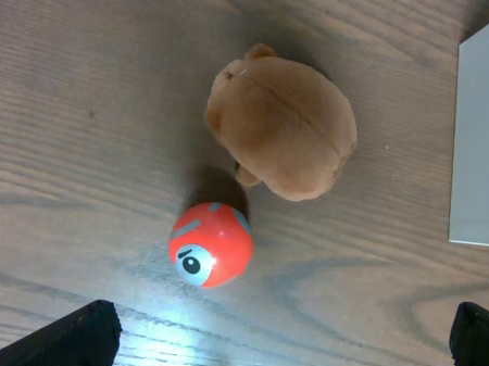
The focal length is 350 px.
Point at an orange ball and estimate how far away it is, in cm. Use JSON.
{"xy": [210, 244], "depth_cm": 22.3}
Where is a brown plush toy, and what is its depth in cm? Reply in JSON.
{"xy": [280, 117], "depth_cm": 21.6}
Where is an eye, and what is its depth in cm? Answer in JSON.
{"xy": [196, 261], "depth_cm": 22.3}
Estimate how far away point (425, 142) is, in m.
0.319
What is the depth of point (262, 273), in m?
0.287
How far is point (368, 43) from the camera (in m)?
0.315
